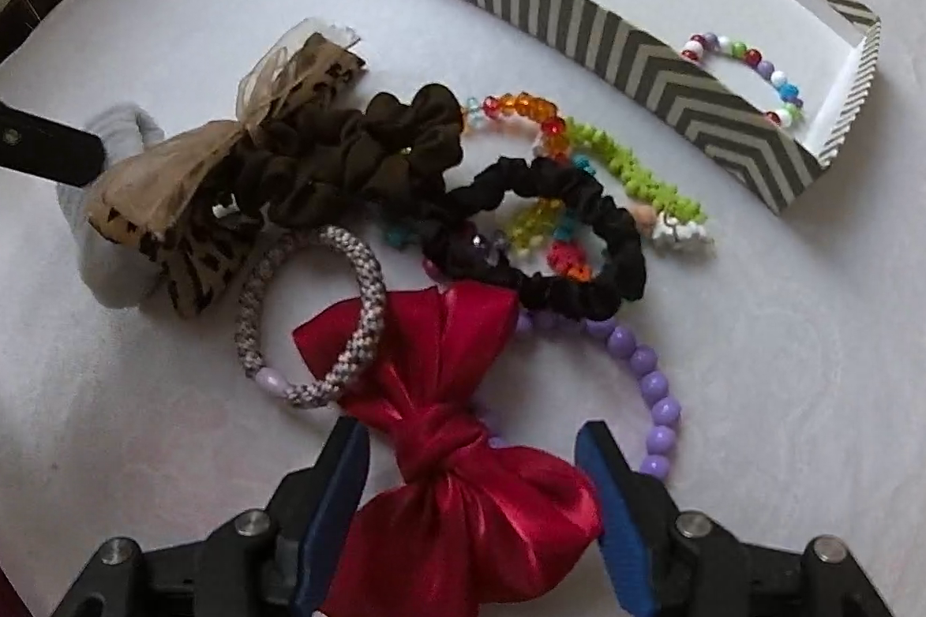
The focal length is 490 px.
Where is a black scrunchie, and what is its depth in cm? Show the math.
Pixel: (442, 234)
Edges: (444, 194), (645, 275)
Size in the image = √((645 - 444)² + (275 - 194)²) = 217 px
Real size ≈ 6.5 cm
Distance from the camera = focal length × real size / size in the image = 490 × 6.5 / 217 = 14.7 cm
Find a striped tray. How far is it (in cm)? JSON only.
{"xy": [727, 128], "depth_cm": 15.9}
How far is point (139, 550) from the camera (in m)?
0.064
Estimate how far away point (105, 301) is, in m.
0.132
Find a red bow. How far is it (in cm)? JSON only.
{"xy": [481, 523], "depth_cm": 10.9}
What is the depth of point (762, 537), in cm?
12.7
